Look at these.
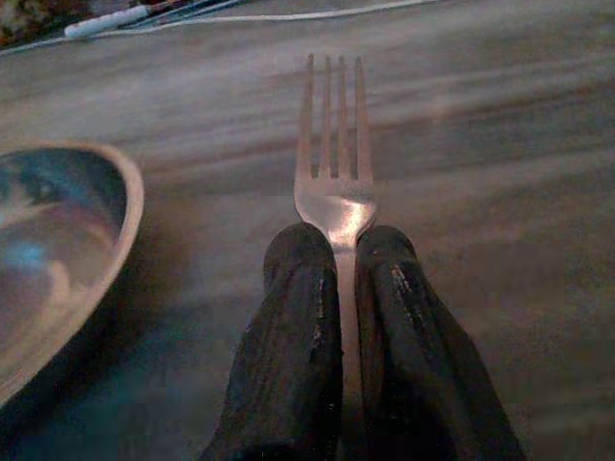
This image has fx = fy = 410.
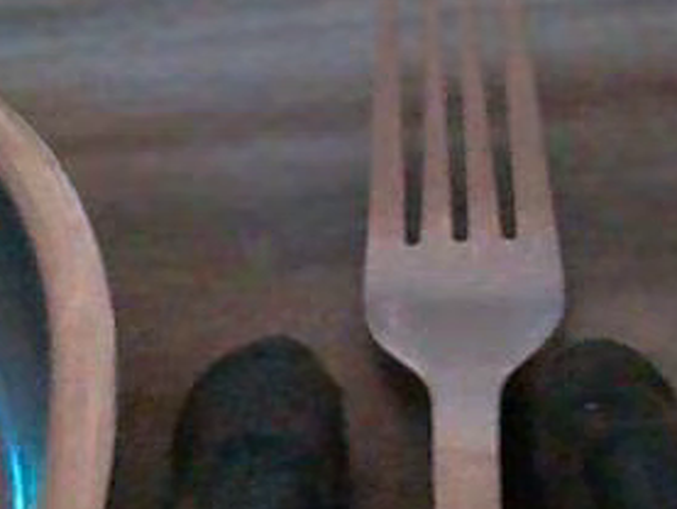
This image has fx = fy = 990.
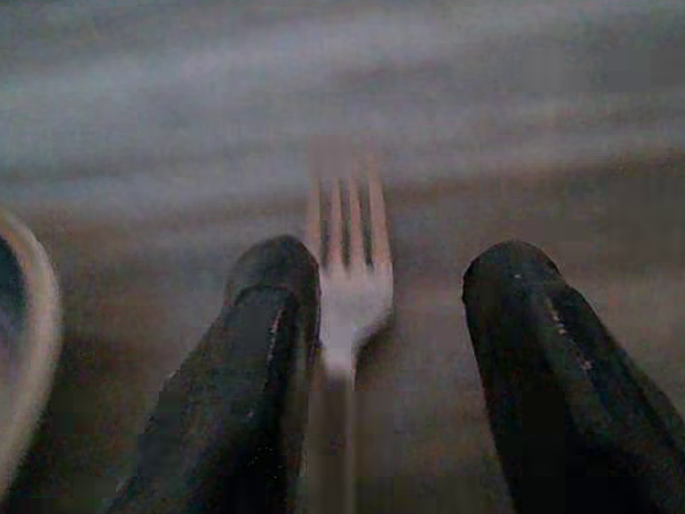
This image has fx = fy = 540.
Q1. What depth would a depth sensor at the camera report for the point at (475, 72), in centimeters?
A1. about 20.5 cm

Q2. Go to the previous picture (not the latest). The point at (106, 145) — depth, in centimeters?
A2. about 14.2 cm

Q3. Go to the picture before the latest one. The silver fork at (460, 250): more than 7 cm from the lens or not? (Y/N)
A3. Y

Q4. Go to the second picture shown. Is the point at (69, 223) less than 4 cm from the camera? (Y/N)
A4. N

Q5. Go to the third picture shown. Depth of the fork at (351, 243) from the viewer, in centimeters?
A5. about 14.8 cm

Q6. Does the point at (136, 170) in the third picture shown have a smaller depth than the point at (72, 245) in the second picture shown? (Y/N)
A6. N

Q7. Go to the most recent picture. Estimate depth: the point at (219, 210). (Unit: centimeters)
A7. about 16.9 cm

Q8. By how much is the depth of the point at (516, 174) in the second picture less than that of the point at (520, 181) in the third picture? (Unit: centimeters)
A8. 3.6 cm

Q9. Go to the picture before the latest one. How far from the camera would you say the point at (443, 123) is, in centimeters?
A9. about 13.1 cm

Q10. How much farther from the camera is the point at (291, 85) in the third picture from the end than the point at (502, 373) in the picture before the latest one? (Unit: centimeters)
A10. 12.8 cm

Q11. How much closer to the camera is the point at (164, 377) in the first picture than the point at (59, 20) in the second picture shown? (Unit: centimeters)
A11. 5.3 cm

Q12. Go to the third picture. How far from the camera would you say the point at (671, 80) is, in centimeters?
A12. about 18.1 cm

